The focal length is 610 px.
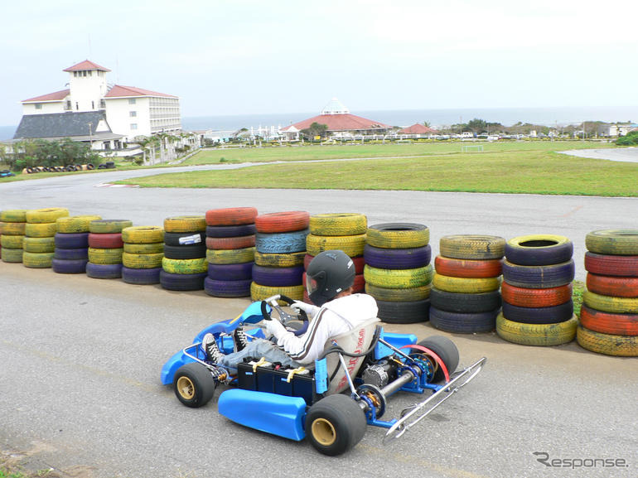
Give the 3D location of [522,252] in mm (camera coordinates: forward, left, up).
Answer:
(6645, -2210, -144)

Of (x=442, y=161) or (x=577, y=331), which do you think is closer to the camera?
(x=577, y=331)

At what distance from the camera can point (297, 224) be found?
28.4 feet

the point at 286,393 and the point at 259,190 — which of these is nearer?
the point at 286,393

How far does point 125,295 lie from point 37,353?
2.76m

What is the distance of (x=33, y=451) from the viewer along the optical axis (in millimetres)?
4684

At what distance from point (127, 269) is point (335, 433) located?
273 inches

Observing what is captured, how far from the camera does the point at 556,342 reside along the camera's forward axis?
6.62 m

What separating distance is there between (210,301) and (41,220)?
16.3 ft

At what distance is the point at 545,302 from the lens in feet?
21.7

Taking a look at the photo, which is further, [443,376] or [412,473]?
[443,376]

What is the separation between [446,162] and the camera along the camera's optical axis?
3762cm

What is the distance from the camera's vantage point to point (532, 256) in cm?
660

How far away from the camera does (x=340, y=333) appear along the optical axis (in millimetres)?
4754

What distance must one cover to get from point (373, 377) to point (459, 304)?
2.49 metres

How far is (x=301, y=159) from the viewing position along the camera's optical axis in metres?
50.6

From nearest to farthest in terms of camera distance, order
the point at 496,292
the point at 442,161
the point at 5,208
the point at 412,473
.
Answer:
1. the point at 412,473
2. the point at 496,292
3. the point at 5,208
4. the point at 442,161

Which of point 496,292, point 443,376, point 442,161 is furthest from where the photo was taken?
point 442,161

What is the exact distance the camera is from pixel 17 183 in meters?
38.7

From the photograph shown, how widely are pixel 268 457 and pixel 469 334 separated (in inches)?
137

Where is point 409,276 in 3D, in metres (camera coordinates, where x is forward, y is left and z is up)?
(7.55, -1.12, -0.46)

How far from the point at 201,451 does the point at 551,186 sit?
21.1m

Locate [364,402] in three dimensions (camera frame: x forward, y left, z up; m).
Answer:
(4.66, -0.35, -1.24)
